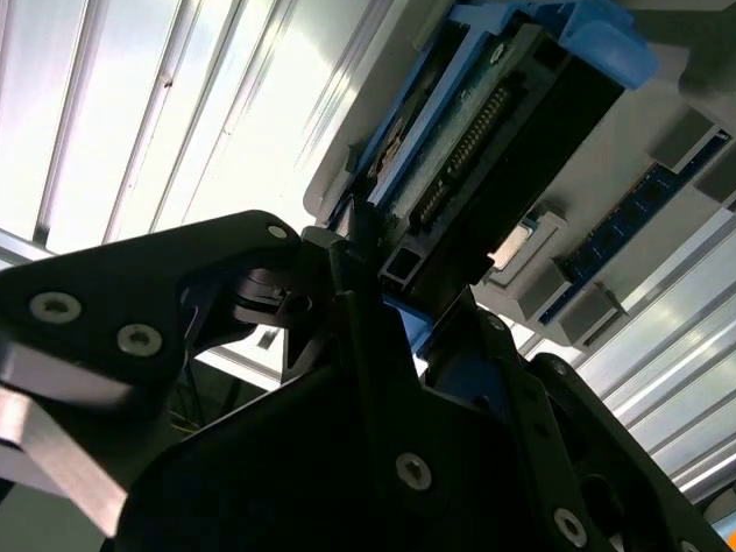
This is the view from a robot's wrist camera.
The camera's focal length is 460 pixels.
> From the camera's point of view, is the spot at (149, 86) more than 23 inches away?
no
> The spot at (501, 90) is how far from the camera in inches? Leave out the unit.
4.0
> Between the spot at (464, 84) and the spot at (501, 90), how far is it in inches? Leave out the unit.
1.2
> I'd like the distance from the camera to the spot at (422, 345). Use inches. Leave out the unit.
5.2
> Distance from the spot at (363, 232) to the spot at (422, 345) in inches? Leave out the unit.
1.5
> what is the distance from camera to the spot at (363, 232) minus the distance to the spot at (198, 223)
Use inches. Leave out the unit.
1.4
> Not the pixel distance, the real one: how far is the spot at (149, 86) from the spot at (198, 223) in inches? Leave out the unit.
7.3
